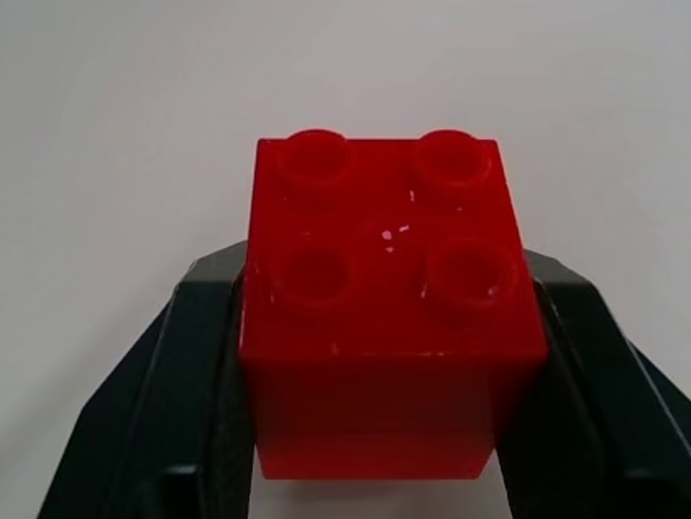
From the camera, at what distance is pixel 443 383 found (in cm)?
6.9

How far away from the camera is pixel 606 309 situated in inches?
2.84

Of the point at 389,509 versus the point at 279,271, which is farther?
the point at 389,509

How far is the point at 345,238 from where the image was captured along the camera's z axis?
0.244 feet

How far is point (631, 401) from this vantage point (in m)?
0.06

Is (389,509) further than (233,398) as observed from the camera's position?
Yes

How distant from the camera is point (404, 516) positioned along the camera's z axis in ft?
0.29

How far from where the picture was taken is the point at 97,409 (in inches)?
2.42

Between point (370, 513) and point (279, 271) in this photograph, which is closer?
point (279, 271)

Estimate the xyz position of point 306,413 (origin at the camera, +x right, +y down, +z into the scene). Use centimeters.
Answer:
(-0.4, 1.7, 7.4)

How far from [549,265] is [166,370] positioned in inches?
1.85

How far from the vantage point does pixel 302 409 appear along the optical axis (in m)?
0.07

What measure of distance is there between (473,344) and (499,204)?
19mm

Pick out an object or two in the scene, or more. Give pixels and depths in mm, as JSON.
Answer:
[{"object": "red cube", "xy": [386, 301], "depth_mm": 69}]

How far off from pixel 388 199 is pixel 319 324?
1.9cm

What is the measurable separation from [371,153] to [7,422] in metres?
0.08

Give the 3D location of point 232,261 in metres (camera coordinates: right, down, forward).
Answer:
(-0.014, 0.000, 0.080)

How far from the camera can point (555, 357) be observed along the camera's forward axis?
67mm
